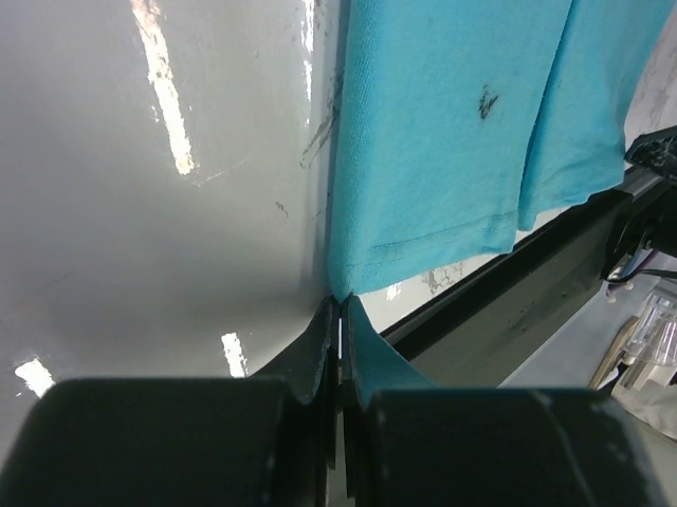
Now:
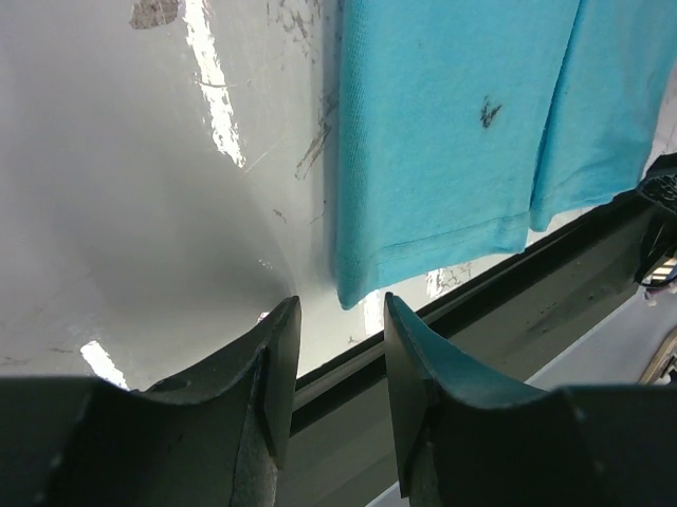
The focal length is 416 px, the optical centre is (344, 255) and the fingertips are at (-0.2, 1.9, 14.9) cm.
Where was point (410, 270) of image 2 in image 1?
[404, 272]
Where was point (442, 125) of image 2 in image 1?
[443, 113]
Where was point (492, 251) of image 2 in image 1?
[481, 251]
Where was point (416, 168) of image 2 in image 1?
[415, 160]
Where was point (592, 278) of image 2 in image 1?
[566, 276]
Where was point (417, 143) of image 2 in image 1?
[418, 132]
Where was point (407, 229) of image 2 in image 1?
[403, 228]
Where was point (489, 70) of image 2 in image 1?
[490, 56]
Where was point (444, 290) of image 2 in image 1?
[438, 291]
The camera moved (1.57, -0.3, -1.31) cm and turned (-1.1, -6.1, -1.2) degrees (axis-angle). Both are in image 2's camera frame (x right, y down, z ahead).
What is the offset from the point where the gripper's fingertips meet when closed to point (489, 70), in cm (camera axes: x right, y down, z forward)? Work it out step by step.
Same point in image 1: (490, 56)
Lens distortion: small
With the camera's turn undone = (490, 56) rotated by (1.1, 6.1, 1.2) degrees = (548, 40)
Parallax in x = 548 − 489 = 59 px
Pixels from centre = 548 − 344 = 204 px
Depth = (focal length × move right − pixels from centre × move ahead) ÷ parallax = (416 × 1.57 − 204 × (-1.31)) ÷ 59 = (653.12 − (-267.24)) ÷ 59 = 920.36 ÷ 59 = 15.6 cm
Right of the camera = (x − centre x) × depth ÷ focal length = (489 − 344) × 15.6 ÷ 416 = 5.4 cm
Down from the camera = (y − centre y) × depth ÷ focal length = (70 − 255) × 15.6 ÷ 416 = -6.9 cm
Offset = (right, down, depth) − fingertips = (5.4, -6.9, 15.6) − (-0.2, 1.9, 14.9) = (5.6, -8.8, 0.7) cm
Would the fingertips close on that exact spot? no
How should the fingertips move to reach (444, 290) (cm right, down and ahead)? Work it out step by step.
Same point in image 1: (438, 291)
Lens distortion: small
With the camera's turn undone = (438, 291) rotated by (1.1, 6.1, 1.2) degrees = (485, 286)
Parallax in x = 485 − 444 = 41 px
Pixels from centre = 485 − 344 = 141 px
Depth = (focal length × move right − pixels from centre × move ahead) ÷ parallax = (416 × 1.57 − 141 × (-1.31)) ÷ 41 = (653.12 − (-184.71)) ÷ 41 = 837.83 ÷ 41 = 20.4 cm
Right of the camera = (x − centre x) × depth ÷ focal length = (444 − 344) × 20.4 ÷ 416 = 4.9 cm
Down from the camera = (y − centre y) × depth ÷ focal length = (290 − 255) × 20.4 ÷ 416 = 1.7 cm
Offset = (right, down, depth) − fingertips = (4.9, 1.7, 20.4) − (-0.2, 1.9, 14.9) = (5.1, -0.2, 5.5) cm
Would the fingertips close on that exact spot? no
